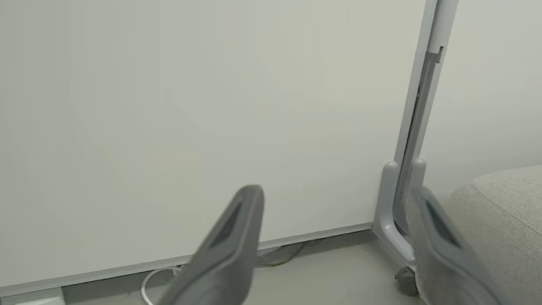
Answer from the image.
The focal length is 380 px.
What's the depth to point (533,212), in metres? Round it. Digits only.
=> 0.44
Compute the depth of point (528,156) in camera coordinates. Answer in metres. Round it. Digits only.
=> 0.95
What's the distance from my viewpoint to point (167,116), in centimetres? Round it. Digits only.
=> 65
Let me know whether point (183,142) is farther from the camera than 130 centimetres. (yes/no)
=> No
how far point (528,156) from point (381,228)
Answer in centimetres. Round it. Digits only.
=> 50
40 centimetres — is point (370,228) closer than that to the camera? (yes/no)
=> No
